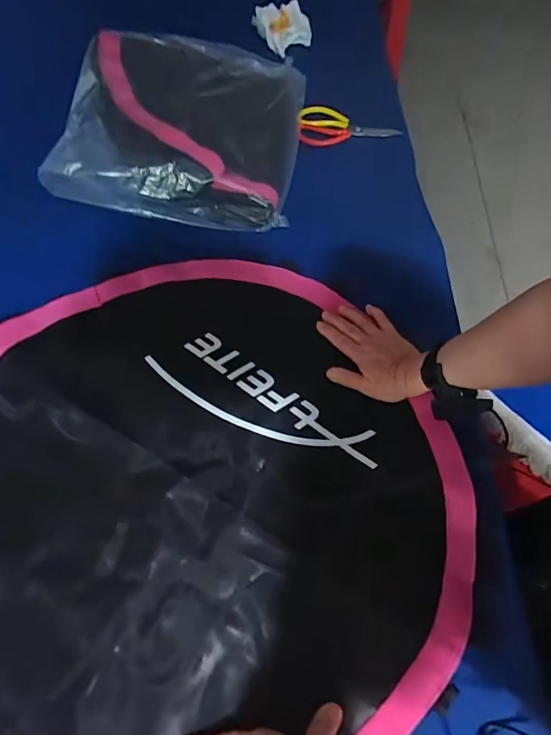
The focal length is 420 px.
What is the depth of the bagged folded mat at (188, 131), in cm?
73.7
